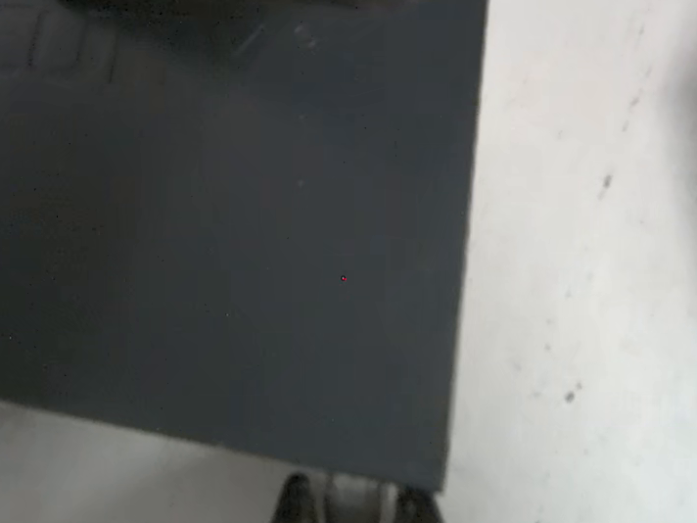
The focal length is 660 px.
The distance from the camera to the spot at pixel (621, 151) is 0.109 metres.
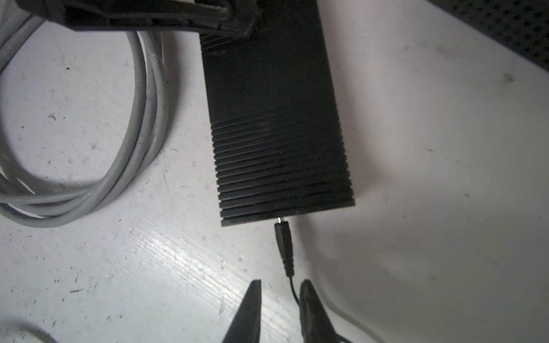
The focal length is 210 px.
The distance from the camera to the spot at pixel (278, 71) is 0.106 metres.
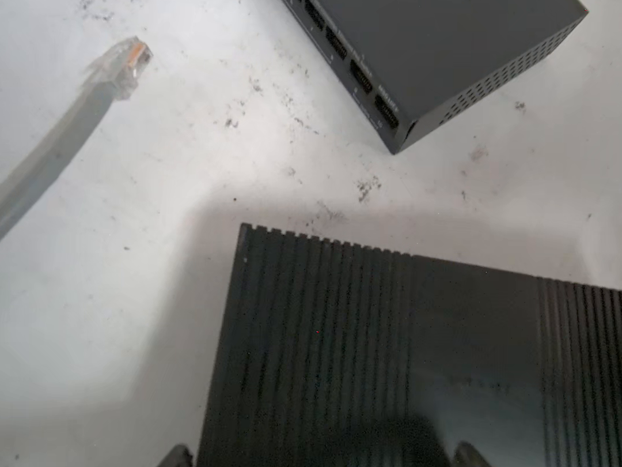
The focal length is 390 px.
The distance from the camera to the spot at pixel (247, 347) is 0.100 metres.
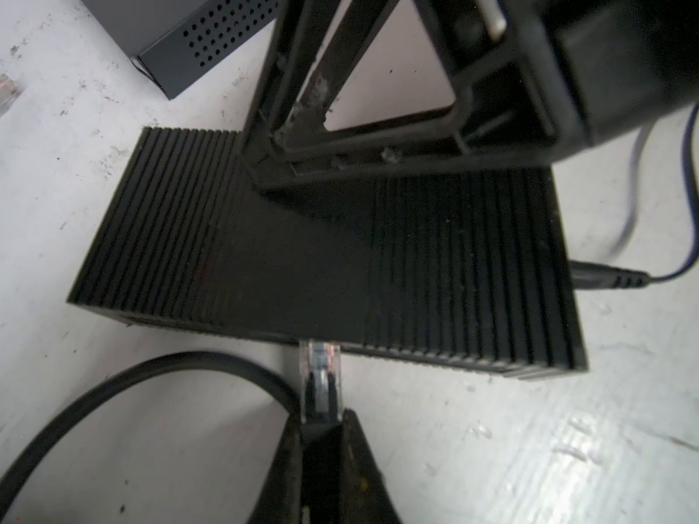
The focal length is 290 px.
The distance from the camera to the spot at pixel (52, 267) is 0.115 metres.
